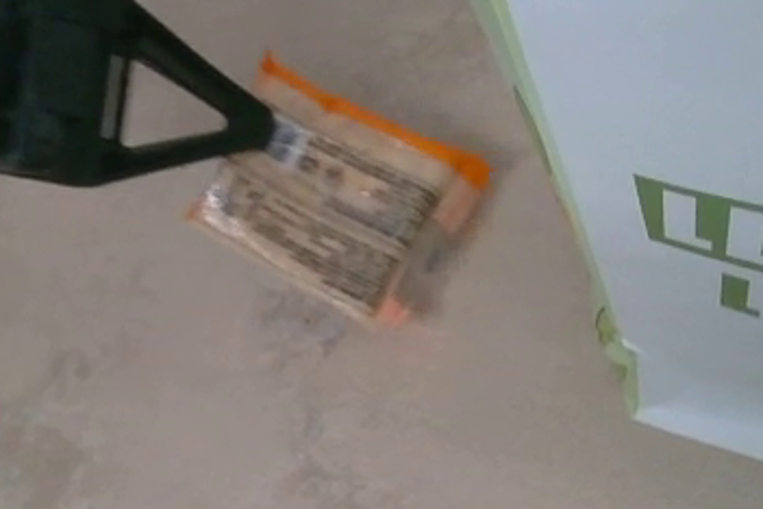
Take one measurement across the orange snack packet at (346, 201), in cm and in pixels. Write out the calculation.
Physical size ~ 9.0 cm
Edges: (248, 154), (451, 253)
Size in the image = sqrt((451 - 248)**2 + (253 - 154)**2) = 226 px
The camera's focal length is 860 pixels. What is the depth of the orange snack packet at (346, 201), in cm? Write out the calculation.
Depth = focal length * physical size / size in the image = 860 * 9.0 / 226 = 34.2 cm
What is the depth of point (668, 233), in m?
0.184
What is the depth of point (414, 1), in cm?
41.6
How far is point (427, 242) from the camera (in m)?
0.335
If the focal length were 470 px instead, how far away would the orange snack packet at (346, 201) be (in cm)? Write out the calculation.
Depth = focal length * physical size / size in the image = 470 * 9.0 / 226 = 18.7 cm
